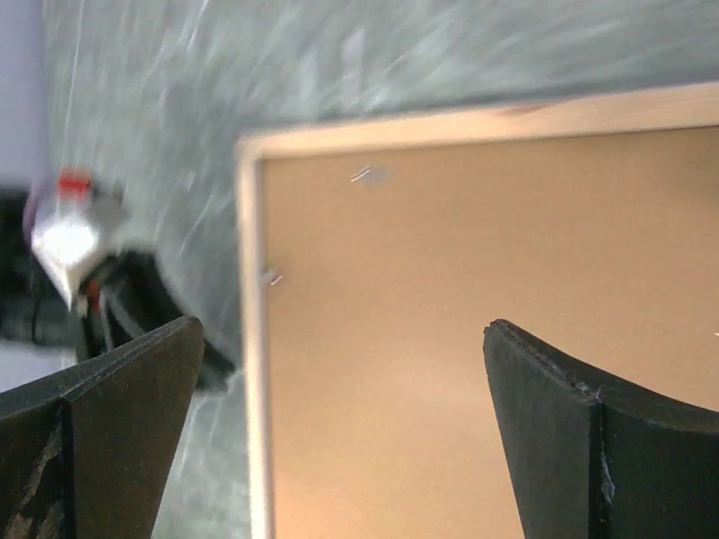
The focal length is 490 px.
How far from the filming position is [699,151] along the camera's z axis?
7.90 inches

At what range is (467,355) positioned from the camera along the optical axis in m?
0.28

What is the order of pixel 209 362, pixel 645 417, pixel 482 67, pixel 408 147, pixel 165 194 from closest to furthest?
1. pixel 645 417
2. pixel 482 67
3. pixel 408 147
4. pixel 209 362
5. pixel 165 194

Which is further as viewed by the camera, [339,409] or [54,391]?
[339,409]

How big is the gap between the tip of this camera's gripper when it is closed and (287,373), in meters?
0.24

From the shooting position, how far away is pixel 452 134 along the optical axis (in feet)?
0.87

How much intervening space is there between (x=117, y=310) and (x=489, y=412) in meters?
0.25

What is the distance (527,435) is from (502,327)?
31 millimetres

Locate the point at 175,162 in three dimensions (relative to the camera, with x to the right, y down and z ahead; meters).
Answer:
(-0.168, -0.098, 0.444)

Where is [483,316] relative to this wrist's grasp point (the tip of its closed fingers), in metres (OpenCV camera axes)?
(0.074, 0.008, 0.123)

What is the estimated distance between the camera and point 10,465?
6.9 cm

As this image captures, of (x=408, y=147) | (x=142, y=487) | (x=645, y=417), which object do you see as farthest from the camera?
(x=408, y=147)

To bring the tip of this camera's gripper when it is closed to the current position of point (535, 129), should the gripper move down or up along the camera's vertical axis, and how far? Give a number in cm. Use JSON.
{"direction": "up", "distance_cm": 8.7}

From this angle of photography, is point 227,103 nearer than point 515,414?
No

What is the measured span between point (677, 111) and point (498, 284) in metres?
0.11

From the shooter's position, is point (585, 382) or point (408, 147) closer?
point (585, 382)

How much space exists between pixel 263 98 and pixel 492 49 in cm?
18.0

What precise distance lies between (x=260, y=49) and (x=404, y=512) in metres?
0.34

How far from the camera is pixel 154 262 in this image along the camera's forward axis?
0.38 metres

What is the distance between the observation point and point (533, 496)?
0.353 feet

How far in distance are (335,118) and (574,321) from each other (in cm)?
19.3

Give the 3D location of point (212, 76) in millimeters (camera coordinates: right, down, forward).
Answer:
(-120, -157, 395)

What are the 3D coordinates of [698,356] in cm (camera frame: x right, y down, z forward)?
(14.8, 3.8, 21.0)

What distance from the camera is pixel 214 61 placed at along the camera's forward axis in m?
0.39

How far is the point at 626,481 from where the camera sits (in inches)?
2.75

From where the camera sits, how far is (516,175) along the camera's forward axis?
9.86 inches

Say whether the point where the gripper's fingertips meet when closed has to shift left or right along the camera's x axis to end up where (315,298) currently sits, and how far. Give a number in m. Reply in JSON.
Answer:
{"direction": "left", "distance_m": 0.027}
